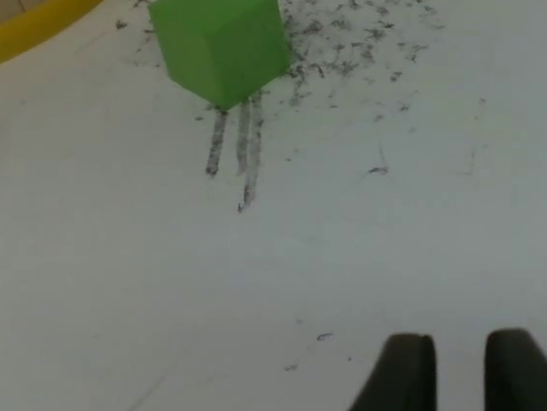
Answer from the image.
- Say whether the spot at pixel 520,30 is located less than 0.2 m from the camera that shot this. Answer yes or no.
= No.
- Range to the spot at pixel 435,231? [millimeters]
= 278
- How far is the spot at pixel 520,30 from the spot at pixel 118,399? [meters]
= 0.209
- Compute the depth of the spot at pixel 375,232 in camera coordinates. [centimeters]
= 28.3
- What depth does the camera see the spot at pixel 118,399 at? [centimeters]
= 25.6
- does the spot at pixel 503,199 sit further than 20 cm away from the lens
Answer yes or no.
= Yes.
